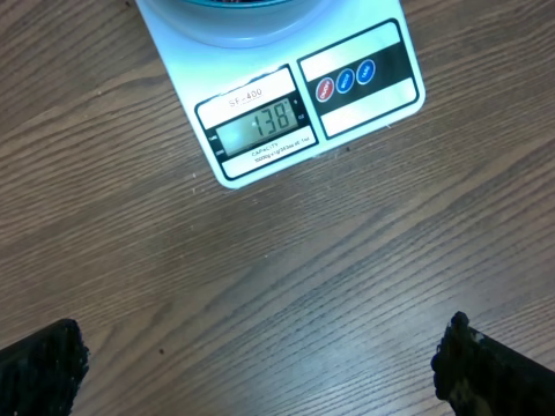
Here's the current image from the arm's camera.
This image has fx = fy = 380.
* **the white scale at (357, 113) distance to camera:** 255 millimetres
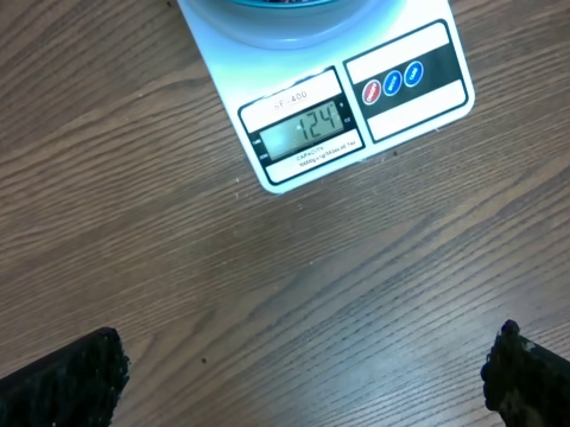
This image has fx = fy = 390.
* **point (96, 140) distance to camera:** 283 millimetres
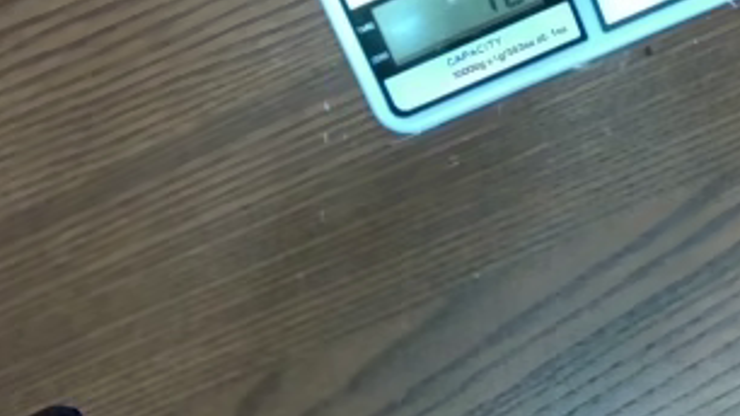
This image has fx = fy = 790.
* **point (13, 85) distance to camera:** 294 millimetres
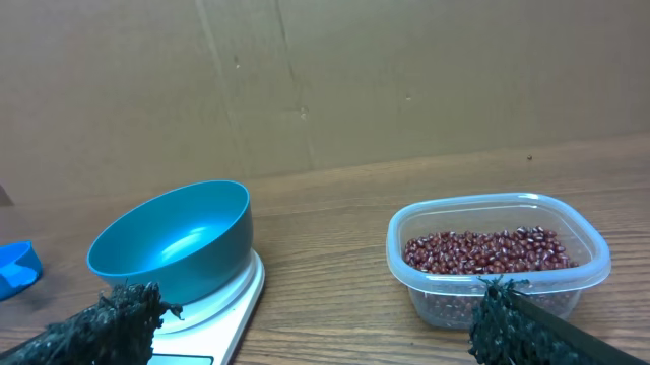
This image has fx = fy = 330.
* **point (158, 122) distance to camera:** 670 millimetres
